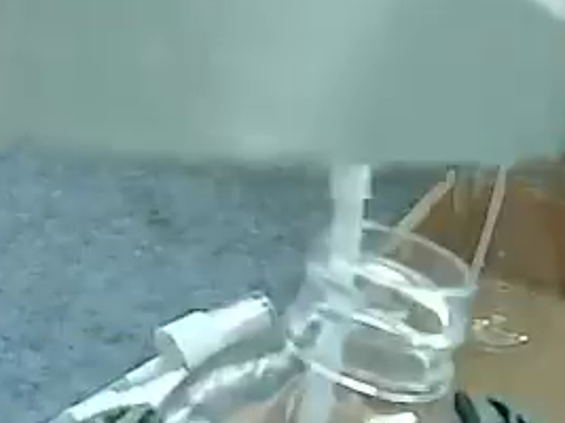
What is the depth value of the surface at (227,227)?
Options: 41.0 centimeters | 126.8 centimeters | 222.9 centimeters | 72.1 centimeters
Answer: 41.0 centimeters
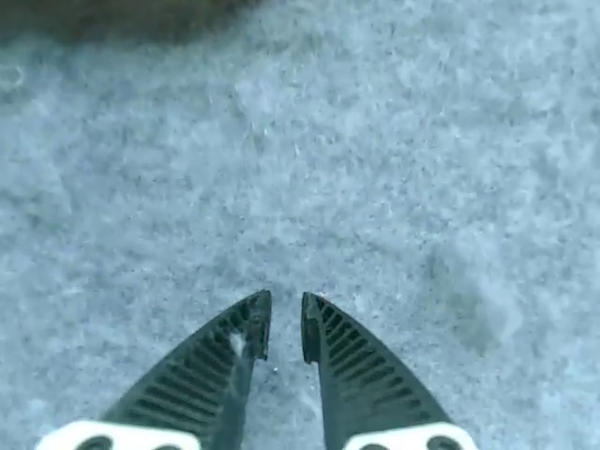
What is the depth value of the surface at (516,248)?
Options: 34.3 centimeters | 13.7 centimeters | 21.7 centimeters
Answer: 13.7 centimeters
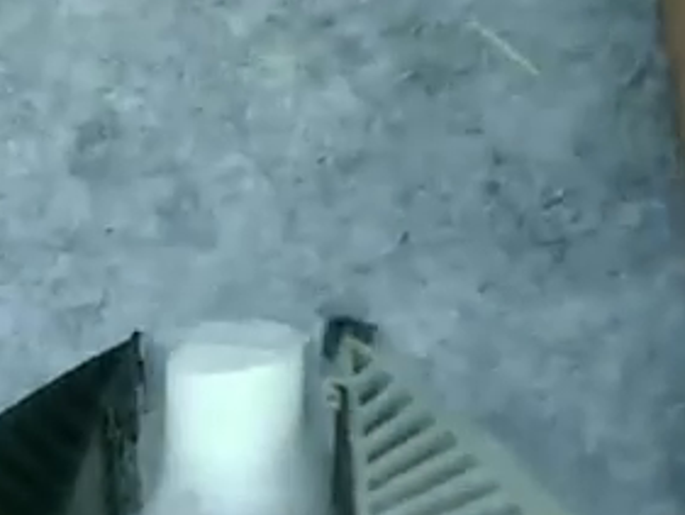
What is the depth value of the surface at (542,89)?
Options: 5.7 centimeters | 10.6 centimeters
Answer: 10.6 centimeters
